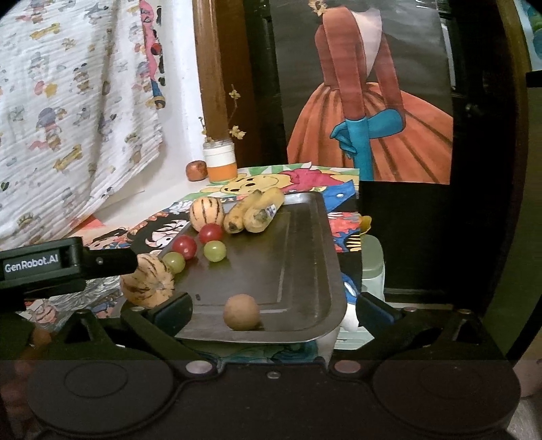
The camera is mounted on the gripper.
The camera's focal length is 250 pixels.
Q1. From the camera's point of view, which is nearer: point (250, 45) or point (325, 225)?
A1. point (325, 225)

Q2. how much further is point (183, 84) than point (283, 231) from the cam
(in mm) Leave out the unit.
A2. 326

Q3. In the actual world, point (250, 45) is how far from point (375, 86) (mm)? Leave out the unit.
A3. 455

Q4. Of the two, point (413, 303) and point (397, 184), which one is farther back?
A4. point (413, 303)

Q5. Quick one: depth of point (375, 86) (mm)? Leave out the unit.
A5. 666

